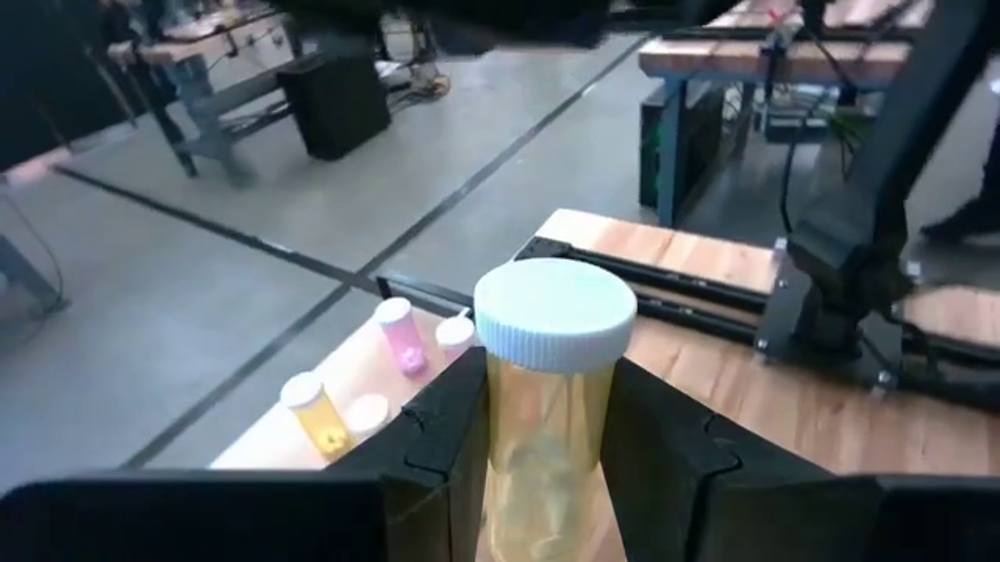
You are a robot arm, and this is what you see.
Query: If the pink bottle @ (394, 313) were stacked directly on top of the white cap @ (553, 305), which way would the pink bottle @ (394, 313) have to shift sideways in the image: left or right?
Result: Right
Query: Would `dist(the pink bottle @ (394, 313)) > dist(the white cap @ (553, 305))` evaluate to true, with dist measured from the camera?
Result: Yes
Query: If you scanned the image starting at its right edge, which would you reach last, the white cap @ (553, 305) or the pink bottle @ (394, 313)?
Result: The pink bottle
